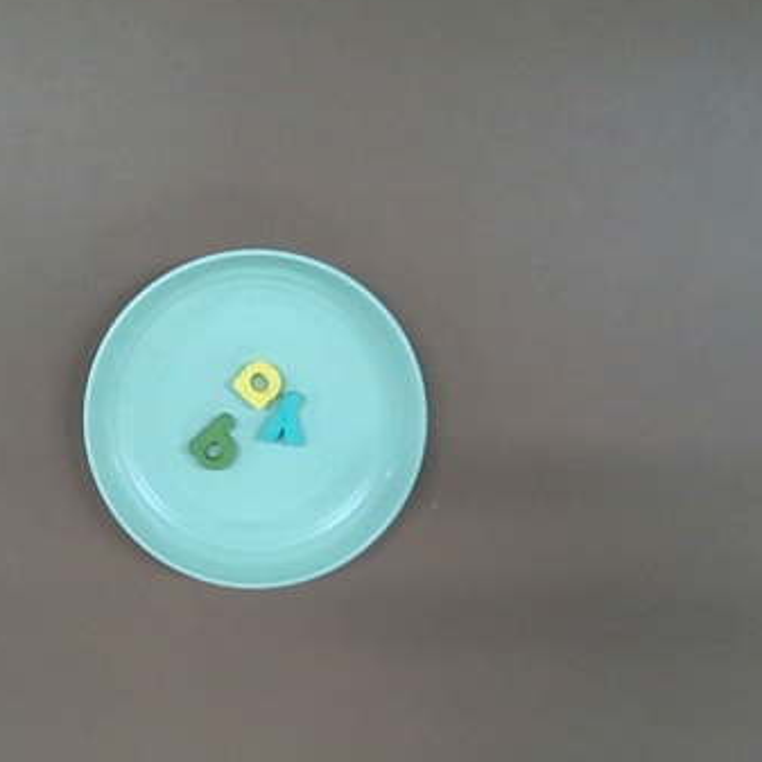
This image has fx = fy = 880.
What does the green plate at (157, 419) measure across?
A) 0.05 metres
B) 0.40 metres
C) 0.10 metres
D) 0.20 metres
D

